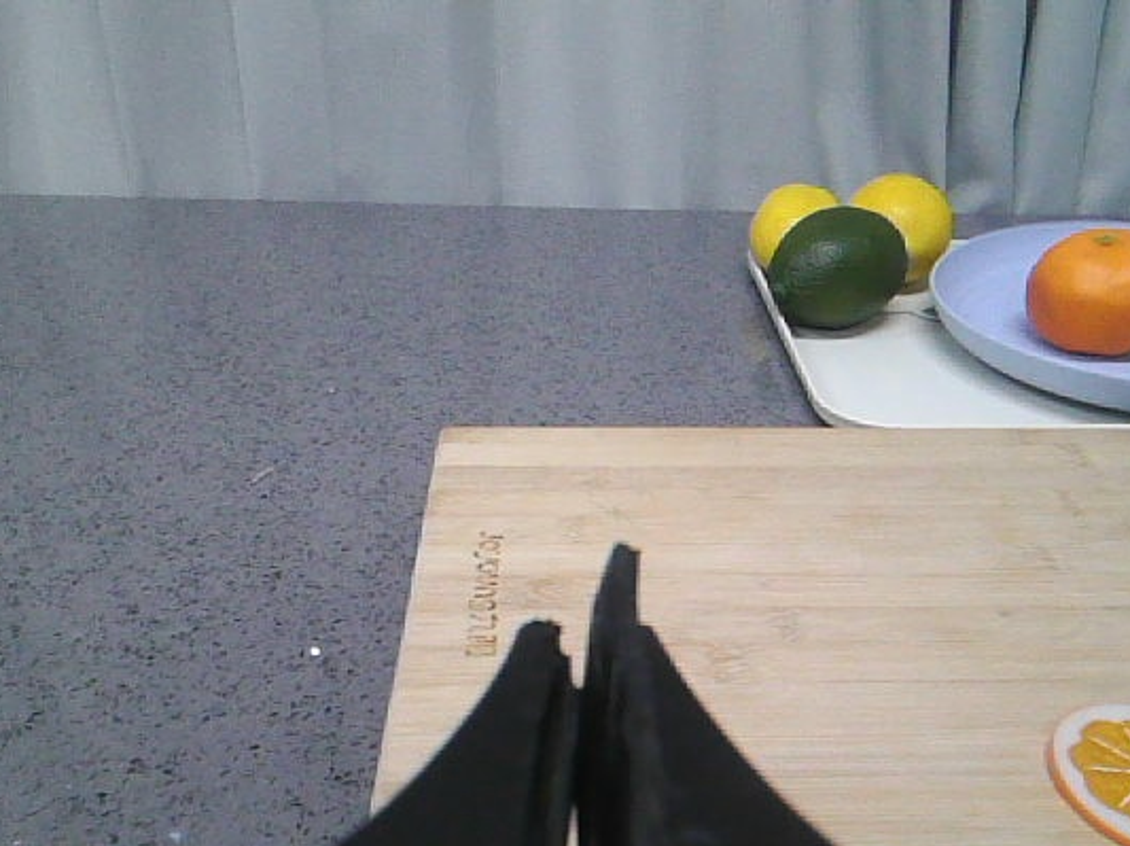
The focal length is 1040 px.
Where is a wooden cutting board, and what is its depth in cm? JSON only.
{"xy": [885, 605], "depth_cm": 36.0}
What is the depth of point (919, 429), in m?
0.472
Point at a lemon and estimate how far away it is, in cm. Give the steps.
Pixel: (787, 202)
Edges: (751, 244), (816, 186)
Size in pixels = sqrt((816 - 751)**2 + (244 - 186)**2) = 87 px
Actual size ~ 5.4 cm
Distance from the camera = focal length * actual size / size in pixels = 1040 * 5.4 / 87 = 64.6 cm
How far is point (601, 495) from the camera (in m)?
0.417
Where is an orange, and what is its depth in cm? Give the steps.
Pixel: (1101, 295)
Edges: (1103, 227), (1103, 355)
Size in pixels = 355 - 227 = 128 px
Actual size ~ 7.0 cm
Distance from the camera = focal length * actual size / size in pixels = 1040 * 7.0 / 128 = 56.9 cm
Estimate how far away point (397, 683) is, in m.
0.320
